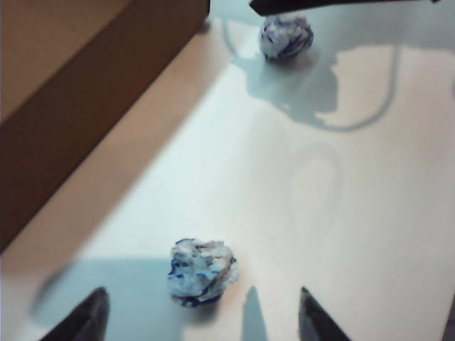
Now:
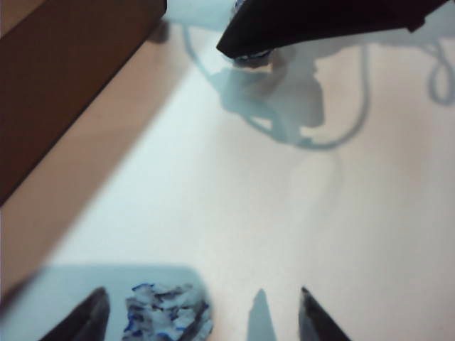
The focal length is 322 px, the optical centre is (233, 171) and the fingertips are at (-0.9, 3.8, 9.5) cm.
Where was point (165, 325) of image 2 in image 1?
[203, 268]
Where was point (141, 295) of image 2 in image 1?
[183, 247]
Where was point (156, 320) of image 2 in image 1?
[196, 263]
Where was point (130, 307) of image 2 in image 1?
[175, 254]
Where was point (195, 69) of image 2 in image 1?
[234, 63]
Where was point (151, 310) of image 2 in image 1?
[192, 257]
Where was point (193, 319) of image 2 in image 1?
[224, 266]
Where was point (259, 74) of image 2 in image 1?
[287, 71]
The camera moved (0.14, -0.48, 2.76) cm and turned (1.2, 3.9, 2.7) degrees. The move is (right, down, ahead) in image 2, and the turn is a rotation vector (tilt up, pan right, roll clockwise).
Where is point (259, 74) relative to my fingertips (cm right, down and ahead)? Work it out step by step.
In image 1: (287, 71)
Lens distortion: small
Corrected for the turn = (287, 71) rotated by (-1.2, -3.9, -2.7) degrees = (260, 77)
Disparity in y = 77 − 74 = 3 px, too small to triangulate
Estimated depth ≈ 19.0 cm
Right of the camera = (x − centre x) × depth / focal length = (259 − 233) × 19.0 / 322 = 1.5 cm
Down from the camera = (y − centre y) × depth / focal length = (74 − 171) × 19.0 / 322 = -5.7 cm
From the fingertips = (right, down, depth) − fingertips = (1.5, -5.7, 19.0) − (-0.9, 3.8, 9.5) = (2.4, -9.5, 9.5) cm
Would closing now pinch that exact spot? no
